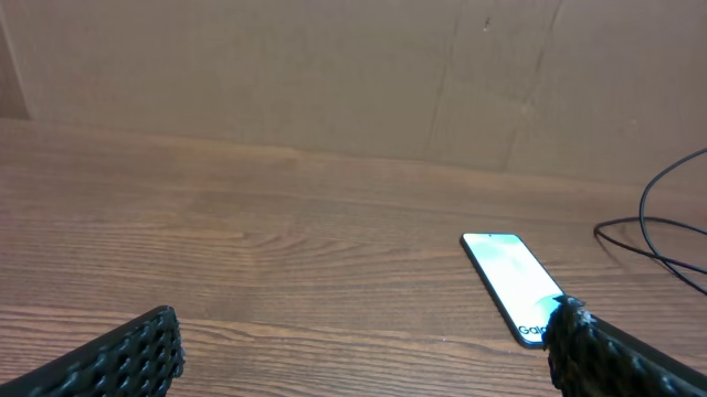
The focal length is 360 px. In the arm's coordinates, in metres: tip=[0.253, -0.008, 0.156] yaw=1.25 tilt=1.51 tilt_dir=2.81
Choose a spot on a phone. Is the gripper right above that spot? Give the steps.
Phone: at (524, 290)
Spot straight below the gripper: below the image
Error right in the image ~ 0.193 m
Error up in the image ~ 0.198 m
Image right, in the arm's axes = (cos(yaw), sin(yaw)) = (cos(1.25), sin(1.25)) = (0.315, 0.949)
Image up, in the arm's axes = (-sin(yaw), cos(yaw)) = (-0.949, 0.315)
Move = error right * image right + error up * image up = 0.193 * (0.315, 0.949) + 0.198 * (-0.949, 0.315) = (-0.127, 0.246) m
New position = tip + move = (0.253, -0.008) + (-0.127, 0.246) = (0.126, 0.238) m
Distance to move = sqrt((-0.127)**2 + 0.246**2) = 0.277 m
Lined up (within 0.02 m)? 0.277 >= 0.02, so no
